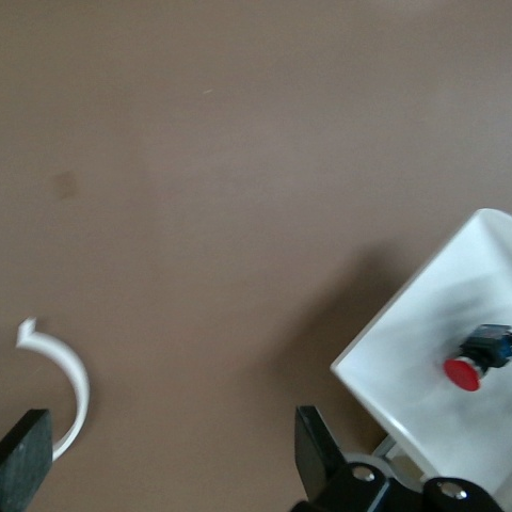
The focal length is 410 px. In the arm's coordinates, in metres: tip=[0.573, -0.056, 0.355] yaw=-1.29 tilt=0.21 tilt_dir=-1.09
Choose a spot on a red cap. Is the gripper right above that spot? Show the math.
Red cap: at (460, 368)
Going straight down, the gripper lands at: (135, 299)
Offset right in the image: about 0.336 m
Offset up in the image: about -0.073 m
Image right, in the arm's axes = (cos(yaw), sin(yaw)) = (cos(-1.29), sin(-1.29)) = (0.277, -0.961)
Image up, in the arm's axes = (-sin(yaw), cos(yaw)) = (0.961, 0.277)
Move = offset right * image right + offset up * image up = 0.336 * (0.277, -0.961) + (-0.073) * (0.961, 0.277) = (0.023, -0.343) m
Goal = tip + move = (0.573, -0.056) + (0.023, -0.343) = (0.596, -0.399) m
Length of the move = sqrt(0.023^2 + (-0.343)^2) = 0.344 m
Lined up (within 0.02 m)? 0.344 >= 0.02, so no
